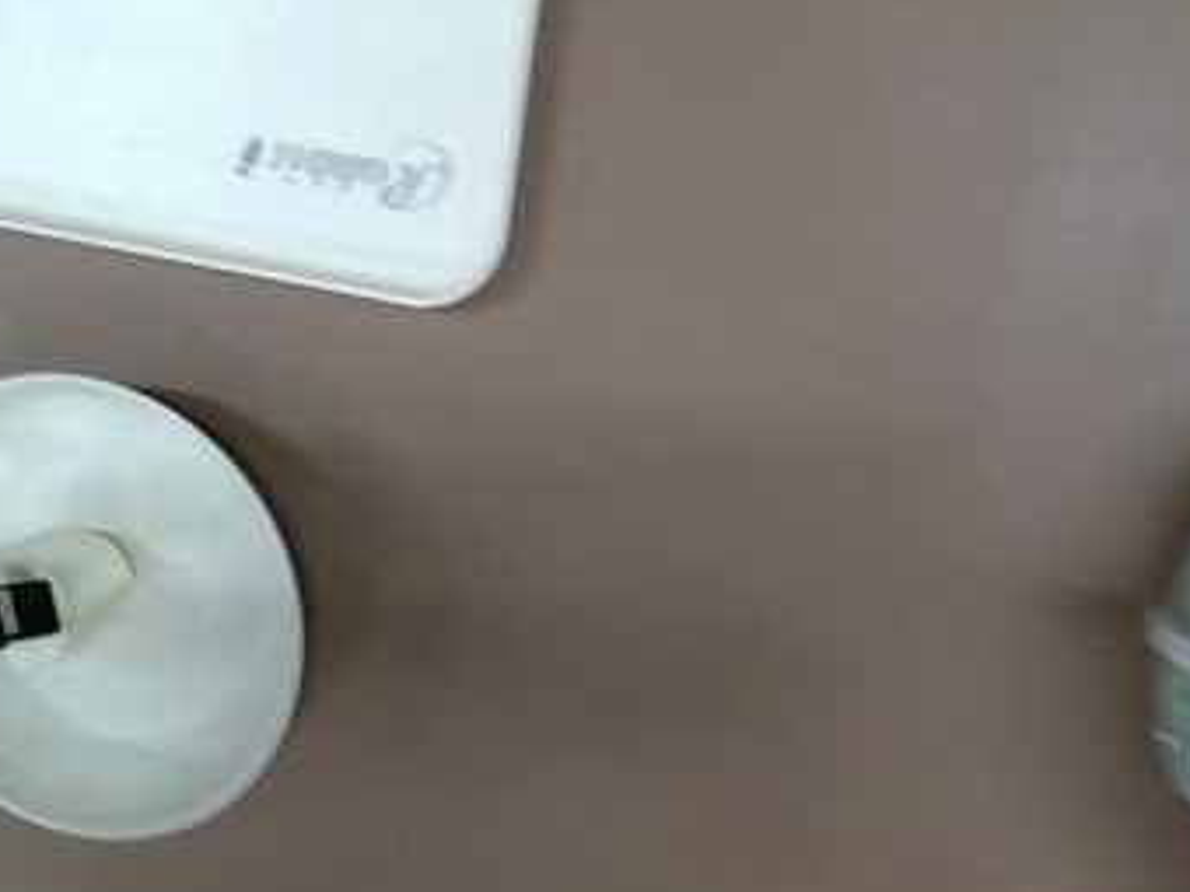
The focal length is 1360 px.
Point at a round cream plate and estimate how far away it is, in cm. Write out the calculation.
Position in the image: (190, 704)
Endpoints: (26, 375), (149, 838)
Size in pixels = √((149 − 26)² + (838 − 375)²) = 479 px
Real size ≈ 20.0 cm
Depth = focal length × real size ÷ size in pixels = 1360 × 20.0 ÷ 479 = 56.8 cm
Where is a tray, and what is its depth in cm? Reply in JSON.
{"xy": [155, 50], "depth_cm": 52.9}
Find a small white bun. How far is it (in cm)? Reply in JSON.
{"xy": [92, 582], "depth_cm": 57.3}
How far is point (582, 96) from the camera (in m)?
0.514
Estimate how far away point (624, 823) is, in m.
0.578
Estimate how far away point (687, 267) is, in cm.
52.3
